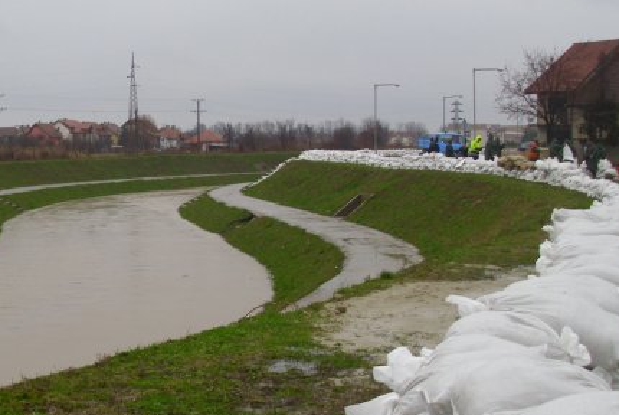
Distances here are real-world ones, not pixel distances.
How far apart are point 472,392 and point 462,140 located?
1899 inches

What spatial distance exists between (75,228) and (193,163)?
33576 millimetres

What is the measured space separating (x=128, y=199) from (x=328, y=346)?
136 ft

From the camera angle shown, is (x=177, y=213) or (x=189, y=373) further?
(x=177, y=213)

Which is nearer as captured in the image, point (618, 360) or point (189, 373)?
point (618, 360)

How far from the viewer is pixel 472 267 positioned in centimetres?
1421

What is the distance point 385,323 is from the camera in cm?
1033

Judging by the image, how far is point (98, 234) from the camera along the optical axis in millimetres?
32446

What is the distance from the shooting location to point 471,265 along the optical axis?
14366 millimetres

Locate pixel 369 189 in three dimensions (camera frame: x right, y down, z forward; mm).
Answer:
(2043, -610, 35687)

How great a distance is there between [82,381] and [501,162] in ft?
77.6

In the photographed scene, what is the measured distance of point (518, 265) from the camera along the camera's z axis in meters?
14.3

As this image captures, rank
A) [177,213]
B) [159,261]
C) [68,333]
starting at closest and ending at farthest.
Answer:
[68,333] < [159,261] < [177,213]

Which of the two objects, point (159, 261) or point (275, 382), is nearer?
point (275, 382)

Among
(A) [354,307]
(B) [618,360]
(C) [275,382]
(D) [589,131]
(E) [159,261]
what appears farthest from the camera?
(D) [589,131]

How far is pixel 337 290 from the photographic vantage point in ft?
47.5

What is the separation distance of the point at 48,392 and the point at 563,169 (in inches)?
830

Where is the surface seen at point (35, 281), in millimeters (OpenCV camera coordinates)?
(-5701, 1533, 20874)

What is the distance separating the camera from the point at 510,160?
29952 mm

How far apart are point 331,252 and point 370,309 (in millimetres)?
10786

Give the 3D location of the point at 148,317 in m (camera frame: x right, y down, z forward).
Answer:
(-2.55, 1.75, 16.08)

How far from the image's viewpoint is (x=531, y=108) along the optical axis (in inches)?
2148

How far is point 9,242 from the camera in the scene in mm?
29628
